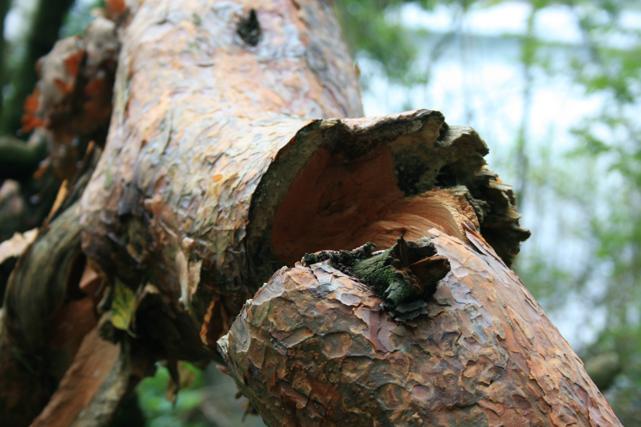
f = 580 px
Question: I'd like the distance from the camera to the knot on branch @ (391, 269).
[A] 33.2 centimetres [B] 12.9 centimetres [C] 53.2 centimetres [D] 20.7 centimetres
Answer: [A]

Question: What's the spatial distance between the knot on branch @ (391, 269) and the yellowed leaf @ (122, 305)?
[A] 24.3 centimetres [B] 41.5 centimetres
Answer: [B]

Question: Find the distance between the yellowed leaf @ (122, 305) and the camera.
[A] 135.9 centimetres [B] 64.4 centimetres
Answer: [B]

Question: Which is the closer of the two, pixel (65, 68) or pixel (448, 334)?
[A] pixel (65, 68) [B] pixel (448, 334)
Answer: [B]

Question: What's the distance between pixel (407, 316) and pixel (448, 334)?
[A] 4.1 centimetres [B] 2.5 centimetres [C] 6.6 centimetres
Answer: [B]

